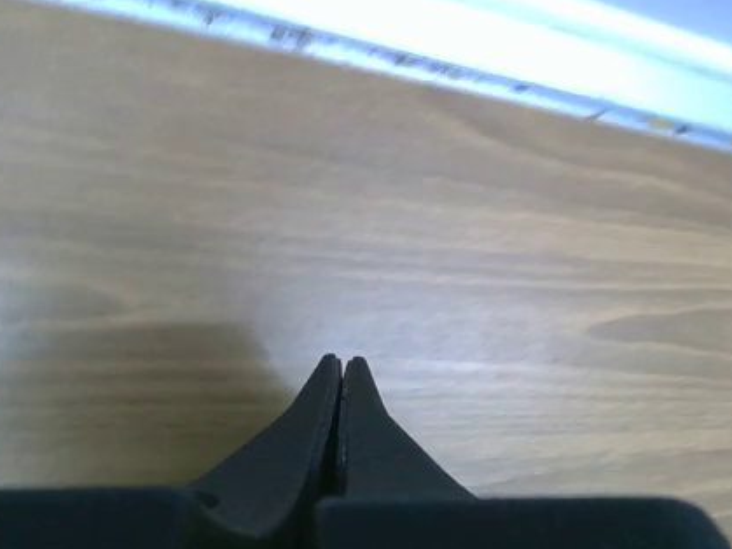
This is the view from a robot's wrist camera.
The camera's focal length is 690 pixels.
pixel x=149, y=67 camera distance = 172 mm.
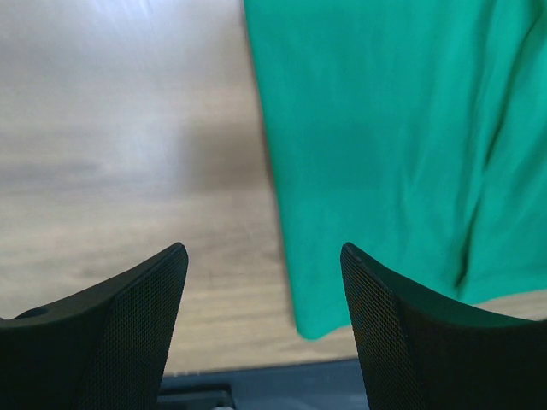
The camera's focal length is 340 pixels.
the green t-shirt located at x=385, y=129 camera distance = 186 mm.
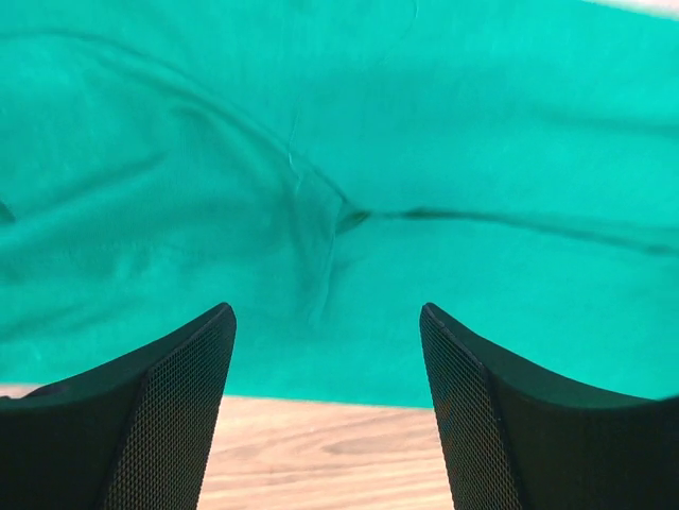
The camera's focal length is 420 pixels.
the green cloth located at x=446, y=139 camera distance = 209 mm.
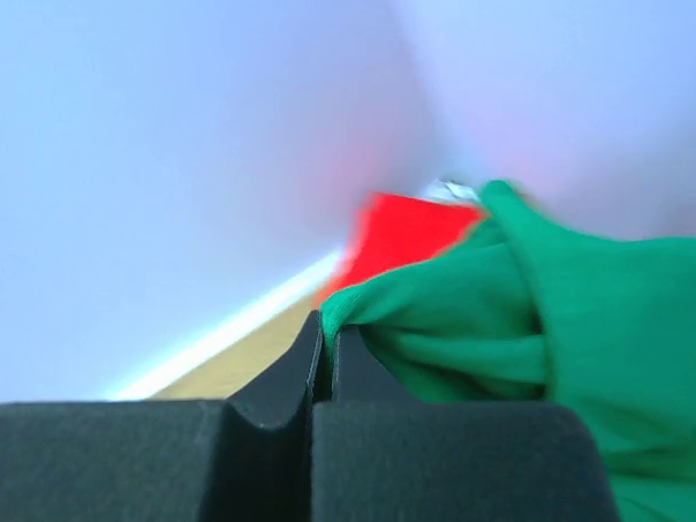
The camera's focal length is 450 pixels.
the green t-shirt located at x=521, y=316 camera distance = 152 mm.
